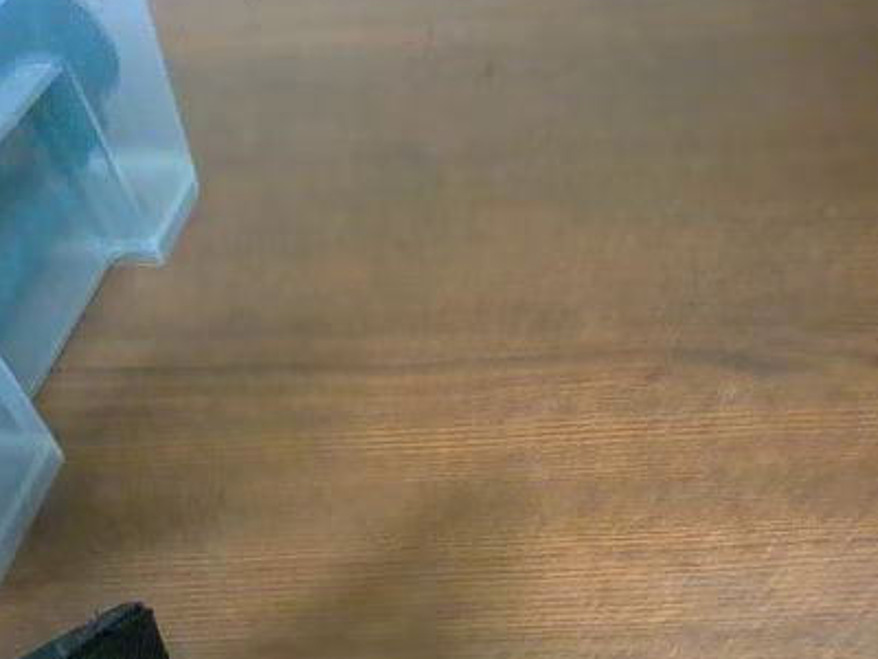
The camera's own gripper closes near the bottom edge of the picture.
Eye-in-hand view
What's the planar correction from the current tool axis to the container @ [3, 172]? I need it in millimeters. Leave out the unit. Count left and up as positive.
[+181, +34]
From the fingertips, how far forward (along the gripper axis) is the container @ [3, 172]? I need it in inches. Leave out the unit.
7.5
